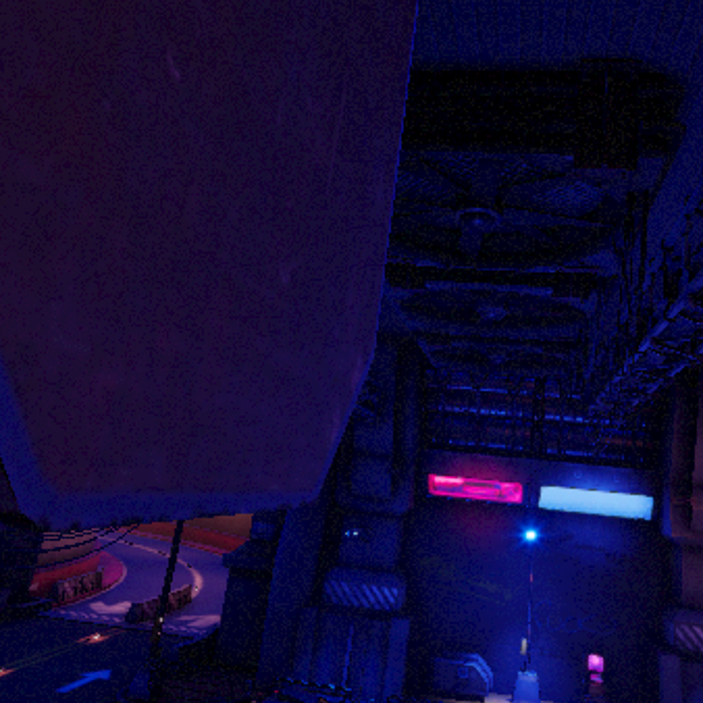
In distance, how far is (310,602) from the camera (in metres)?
27.6

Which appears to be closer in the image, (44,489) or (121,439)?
(44,489)

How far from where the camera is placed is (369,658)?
26.2 metres

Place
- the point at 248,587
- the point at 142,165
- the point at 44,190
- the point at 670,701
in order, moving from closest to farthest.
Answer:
the point at 44,190 < the point at 142,165 < the point at 670,701 < the point at 248,587

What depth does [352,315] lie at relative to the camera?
10.5ft

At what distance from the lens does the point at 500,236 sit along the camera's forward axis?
12.4m

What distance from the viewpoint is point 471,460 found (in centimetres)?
2907

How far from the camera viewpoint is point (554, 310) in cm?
1718

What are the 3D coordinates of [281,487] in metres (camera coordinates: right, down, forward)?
(-0.22, 0.45, 2.49)

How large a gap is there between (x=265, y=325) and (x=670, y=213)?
11687 mm

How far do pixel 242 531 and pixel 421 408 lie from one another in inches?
1654

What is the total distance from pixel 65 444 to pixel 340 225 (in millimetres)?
1746

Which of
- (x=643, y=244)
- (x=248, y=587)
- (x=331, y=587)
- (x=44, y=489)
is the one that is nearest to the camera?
(x=44, y=489)

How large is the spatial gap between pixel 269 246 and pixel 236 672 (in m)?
29.5

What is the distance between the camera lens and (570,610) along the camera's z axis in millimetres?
28161

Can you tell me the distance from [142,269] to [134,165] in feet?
0.73

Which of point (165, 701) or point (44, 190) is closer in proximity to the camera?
point (44, 190)

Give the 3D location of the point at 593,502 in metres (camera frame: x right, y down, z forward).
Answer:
(10.22, 6.08, 28.14)

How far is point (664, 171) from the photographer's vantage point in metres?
8.34

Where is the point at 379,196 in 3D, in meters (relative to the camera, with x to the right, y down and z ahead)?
(0.16, -0.85, 3.51)

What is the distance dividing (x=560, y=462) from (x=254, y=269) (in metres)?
28.1

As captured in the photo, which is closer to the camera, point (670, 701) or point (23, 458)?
point (23, 458)

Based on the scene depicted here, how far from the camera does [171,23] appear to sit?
1.45 meters
